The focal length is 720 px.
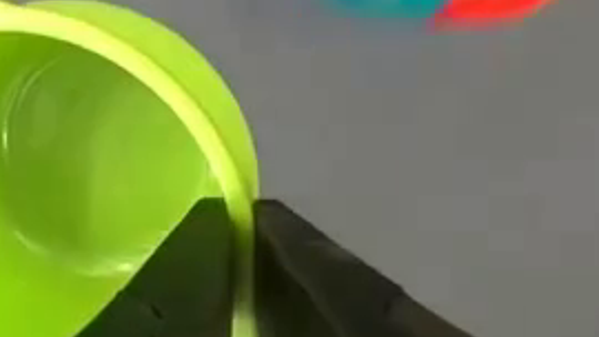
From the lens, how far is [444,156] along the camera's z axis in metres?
0.219

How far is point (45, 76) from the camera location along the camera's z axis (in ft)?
0.405

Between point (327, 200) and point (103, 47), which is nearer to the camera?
point (103, 47)

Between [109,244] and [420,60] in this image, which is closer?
[109,244]

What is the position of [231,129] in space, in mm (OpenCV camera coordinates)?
(-10, -6, 104)

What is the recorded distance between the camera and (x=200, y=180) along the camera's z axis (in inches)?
5.00

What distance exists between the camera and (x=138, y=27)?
0.341 ft

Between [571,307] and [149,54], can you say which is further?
[571,307]

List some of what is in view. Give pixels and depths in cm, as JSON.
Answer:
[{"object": "green measuring cup", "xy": [25, 187], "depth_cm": 12.9}]

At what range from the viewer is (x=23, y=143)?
127mm

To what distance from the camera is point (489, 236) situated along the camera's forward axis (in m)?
0.227

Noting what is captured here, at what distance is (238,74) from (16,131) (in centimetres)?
8.3

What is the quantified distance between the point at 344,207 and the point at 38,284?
10.7cm

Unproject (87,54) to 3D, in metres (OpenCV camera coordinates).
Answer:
(-0.037, -0.020, 0.121)

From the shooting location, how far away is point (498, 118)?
0.220 m

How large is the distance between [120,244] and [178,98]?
4.8 centimetres

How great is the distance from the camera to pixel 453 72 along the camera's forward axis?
0.702 ft

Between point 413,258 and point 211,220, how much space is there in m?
0.135
